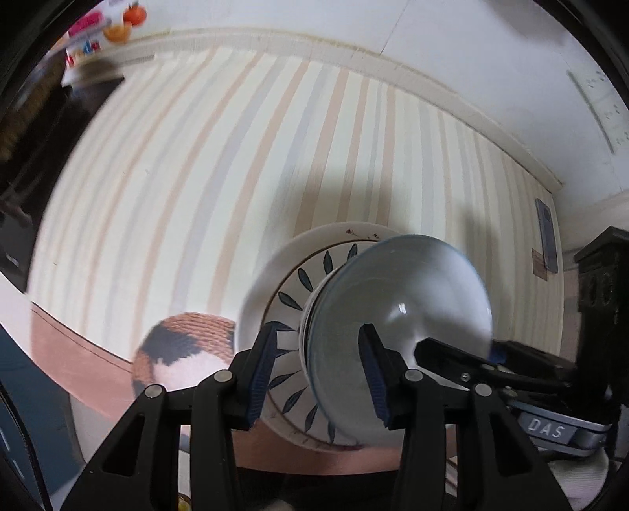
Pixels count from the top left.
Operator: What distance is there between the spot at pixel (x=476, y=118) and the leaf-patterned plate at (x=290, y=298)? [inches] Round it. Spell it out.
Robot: eighteen inches
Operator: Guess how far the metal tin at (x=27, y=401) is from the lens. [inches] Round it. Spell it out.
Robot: not in this picture
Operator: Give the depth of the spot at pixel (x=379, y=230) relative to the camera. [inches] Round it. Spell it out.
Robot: eight inches
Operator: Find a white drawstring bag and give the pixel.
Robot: not in view
